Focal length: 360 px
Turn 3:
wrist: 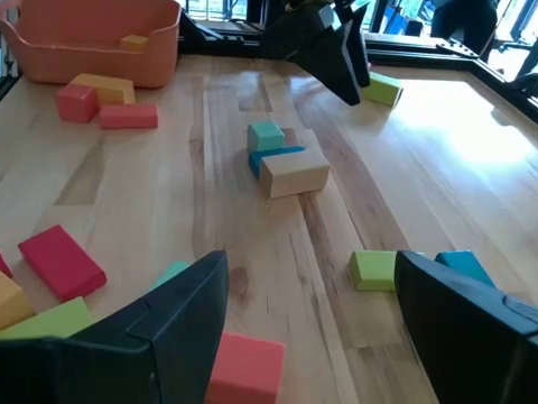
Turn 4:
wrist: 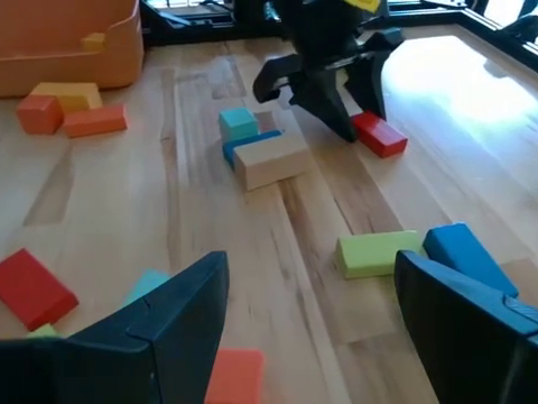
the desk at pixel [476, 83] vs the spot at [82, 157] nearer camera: the spot at [82, 157]
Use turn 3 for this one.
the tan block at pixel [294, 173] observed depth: 0.33 m
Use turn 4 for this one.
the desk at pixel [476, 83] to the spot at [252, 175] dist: 0.36 m
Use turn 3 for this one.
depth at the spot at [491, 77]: 0.63 m
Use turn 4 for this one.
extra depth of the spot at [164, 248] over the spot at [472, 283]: 0.20 m
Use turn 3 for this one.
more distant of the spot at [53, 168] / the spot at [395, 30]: the spot at [395, 30]
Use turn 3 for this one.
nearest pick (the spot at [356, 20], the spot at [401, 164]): the spot at [356, 20]
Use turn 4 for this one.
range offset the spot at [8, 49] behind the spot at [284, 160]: 0.17 m
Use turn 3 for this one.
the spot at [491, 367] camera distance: 0.06 m
